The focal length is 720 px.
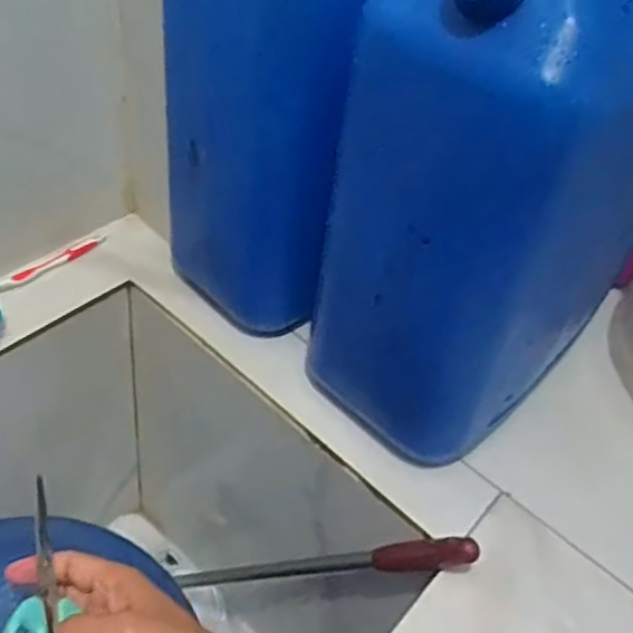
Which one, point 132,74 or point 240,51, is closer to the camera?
point 240,51

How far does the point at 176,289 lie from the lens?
0.74 meters

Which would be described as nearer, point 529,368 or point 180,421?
point 529,368

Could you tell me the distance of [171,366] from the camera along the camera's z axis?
0.97 m

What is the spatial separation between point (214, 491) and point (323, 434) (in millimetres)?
346

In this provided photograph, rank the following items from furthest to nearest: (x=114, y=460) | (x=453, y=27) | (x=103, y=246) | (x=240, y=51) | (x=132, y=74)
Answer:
(x=114, y=460), (x=103, y=246), (x=132, y=74), (x=240, y=51), (x=453, y=27)

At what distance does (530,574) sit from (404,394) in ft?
0.55

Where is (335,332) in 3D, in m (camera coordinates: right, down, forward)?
(0.015, 0.011, 0.581)

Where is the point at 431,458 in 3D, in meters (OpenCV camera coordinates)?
(0.092, 0.112, 0.595)

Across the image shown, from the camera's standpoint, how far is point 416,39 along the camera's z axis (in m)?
0.40

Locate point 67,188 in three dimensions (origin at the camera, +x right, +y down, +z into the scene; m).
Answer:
(-0.245, -0.127, 0.688)

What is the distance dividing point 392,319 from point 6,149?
15.01 inches

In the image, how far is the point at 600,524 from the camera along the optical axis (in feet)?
2.28

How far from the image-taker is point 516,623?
1.828 ft

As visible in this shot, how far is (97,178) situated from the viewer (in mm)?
713

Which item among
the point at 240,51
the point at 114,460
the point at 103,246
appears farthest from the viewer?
the point at 114,460

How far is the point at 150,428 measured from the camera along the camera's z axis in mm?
976

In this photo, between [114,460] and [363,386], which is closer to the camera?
[363,386]

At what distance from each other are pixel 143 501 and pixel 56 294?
37.5 cm

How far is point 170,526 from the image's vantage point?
0.97m

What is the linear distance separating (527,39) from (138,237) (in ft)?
1.66

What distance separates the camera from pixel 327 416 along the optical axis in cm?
68.3

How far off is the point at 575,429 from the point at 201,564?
0.52 metres
